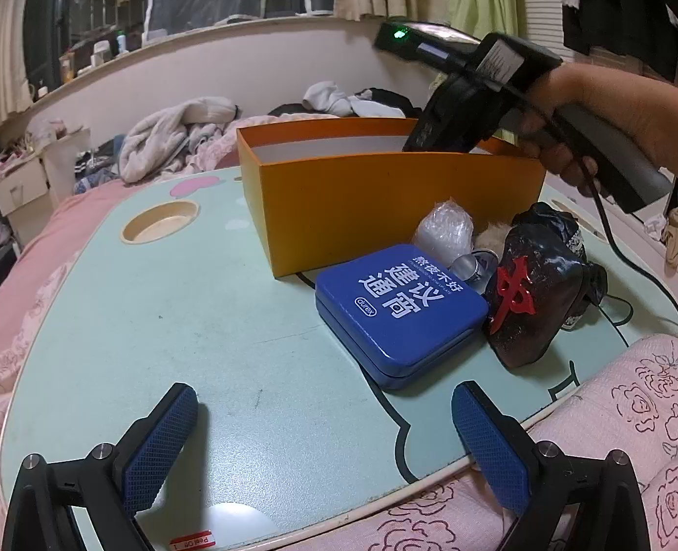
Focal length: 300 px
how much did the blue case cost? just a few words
can't tell from the photo
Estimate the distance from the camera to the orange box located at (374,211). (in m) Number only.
0.163
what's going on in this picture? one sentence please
a gripper faces a light blue-green table holding an orange box, a blue case with white chinese writing and some plastic-wrapped items, while a hand holds a black device over the box in a messy room.
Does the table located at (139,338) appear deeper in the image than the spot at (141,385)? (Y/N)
Y
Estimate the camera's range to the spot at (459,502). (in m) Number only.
0.078
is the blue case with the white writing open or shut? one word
shut
